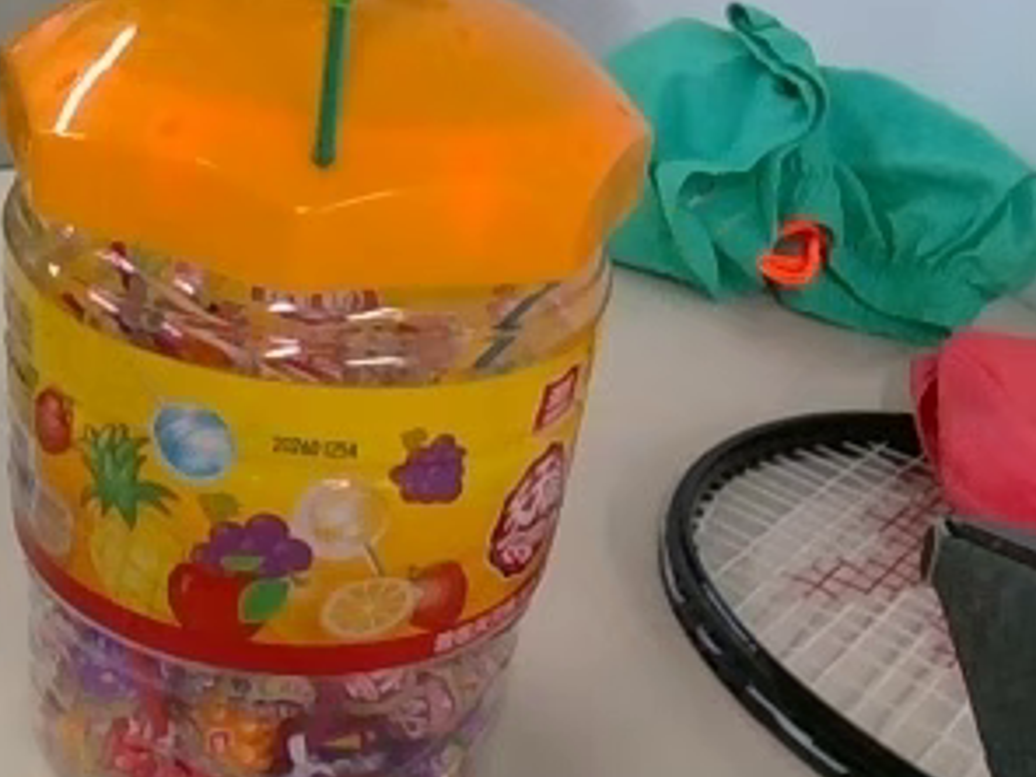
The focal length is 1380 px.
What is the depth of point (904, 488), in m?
0.552
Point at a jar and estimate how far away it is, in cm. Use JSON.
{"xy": [299, 383], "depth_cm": 28.3}
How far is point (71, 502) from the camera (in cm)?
31.8
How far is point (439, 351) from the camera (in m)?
0.288
